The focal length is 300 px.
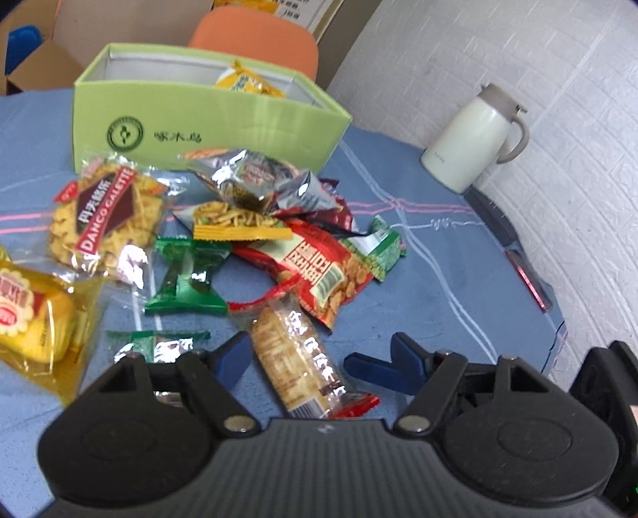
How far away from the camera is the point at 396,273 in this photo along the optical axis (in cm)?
30.9

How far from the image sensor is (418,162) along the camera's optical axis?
0.617 meters

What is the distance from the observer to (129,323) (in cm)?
15.0

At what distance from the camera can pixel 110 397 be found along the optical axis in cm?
5.9

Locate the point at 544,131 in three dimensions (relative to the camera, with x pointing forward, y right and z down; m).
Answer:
(0.489, 0.486, -0.302)

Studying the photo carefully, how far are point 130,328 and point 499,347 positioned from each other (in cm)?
37.6

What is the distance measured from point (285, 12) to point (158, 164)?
3.053 feet

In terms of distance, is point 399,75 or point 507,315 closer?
point 507,315

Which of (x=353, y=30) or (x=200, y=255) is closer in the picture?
(x=200, y=255)

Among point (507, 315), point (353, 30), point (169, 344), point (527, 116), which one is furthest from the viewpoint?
point (353, 30)

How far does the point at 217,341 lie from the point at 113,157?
0.178m

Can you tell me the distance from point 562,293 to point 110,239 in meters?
0.744

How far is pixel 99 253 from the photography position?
144 millimetres

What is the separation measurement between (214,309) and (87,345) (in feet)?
0.288

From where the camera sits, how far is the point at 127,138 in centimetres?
19.5

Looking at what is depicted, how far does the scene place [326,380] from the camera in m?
0.163

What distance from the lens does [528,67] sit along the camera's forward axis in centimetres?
47.5

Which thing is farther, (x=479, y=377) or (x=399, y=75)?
(x=399, y=75)

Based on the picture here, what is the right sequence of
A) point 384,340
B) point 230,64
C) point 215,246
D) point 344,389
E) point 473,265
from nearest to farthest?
point 344,389 < point 215,246 < point 384,340 < point 230,64 < point 473,265

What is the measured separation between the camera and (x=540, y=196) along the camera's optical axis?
1.728 ft

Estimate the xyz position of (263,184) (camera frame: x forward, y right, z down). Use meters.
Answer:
(0.176, -0.041, -0.050)

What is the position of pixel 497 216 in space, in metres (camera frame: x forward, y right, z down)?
(0.584, 0.376, -0.109)

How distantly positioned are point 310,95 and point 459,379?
373 millimetres
